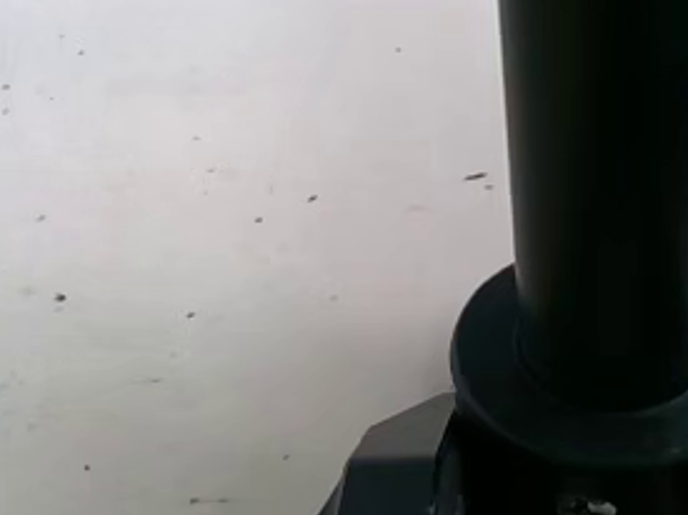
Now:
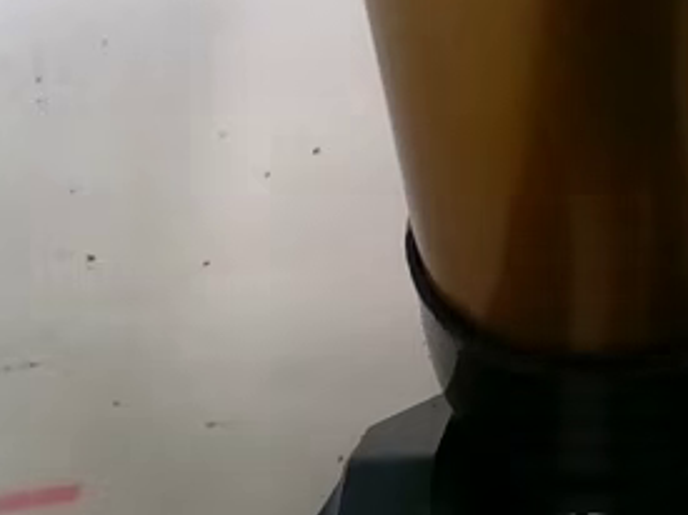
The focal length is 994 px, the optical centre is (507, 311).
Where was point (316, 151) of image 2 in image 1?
[312, 198]
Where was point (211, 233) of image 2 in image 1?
[196, 280]
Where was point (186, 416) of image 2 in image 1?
[166, 489]
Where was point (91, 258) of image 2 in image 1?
[60, 298]
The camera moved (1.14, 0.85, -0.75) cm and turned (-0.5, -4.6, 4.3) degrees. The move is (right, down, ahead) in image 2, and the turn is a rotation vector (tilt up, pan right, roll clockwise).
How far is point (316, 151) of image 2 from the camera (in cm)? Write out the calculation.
Match in image 1: (312, 198)
Lens distortion: small
Without the rotation = (312, 198) rotated by (0.5, 4.6, -4.3) degrees = (385, 202)
Shift in x = 385 - 316 = 69 px
Pixels from centre = 385 - 507 = -122 px
Depth = (focal length * move right - pixels from centre * move ahead) / shift = (994 * 1.14 - (-122) * (-0.75)) / 69 = (1133.16 - 91.5) / 69 = 1041.66 / 69 = 15.1 cm
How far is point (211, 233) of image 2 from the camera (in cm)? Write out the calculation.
Match in image 1: (196, 280)
Lens distortion: small
Without the rotation = (196, 280) rotated by (0.5, 4.6, -4.3) degrees = (280, 292)
Shift in x = 280 - 211 = 69 px
Pixels from centre = 280 - 507 = -227 px
Depth = (focal length * move right - pixels from centre * move ahead) / shift = (994 * 1.14 - (-227) * (-0.75)) / 69 = (1133.16 - 170.25) / 69 = 962.91 / 69 = 14.0 cm
